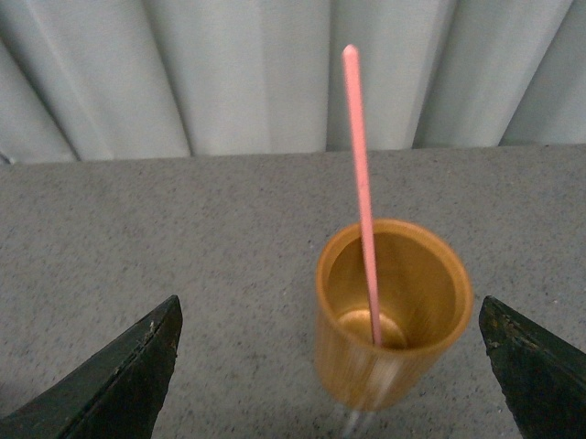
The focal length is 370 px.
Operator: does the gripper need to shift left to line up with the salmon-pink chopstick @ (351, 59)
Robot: no
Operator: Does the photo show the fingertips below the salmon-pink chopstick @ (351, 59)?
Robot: Yes.
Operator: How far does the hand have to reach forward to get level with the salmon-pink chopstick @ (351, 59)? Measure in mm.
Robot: 116mm or so.
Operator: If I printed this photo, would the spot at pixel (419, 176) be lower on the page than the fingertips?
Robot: No.
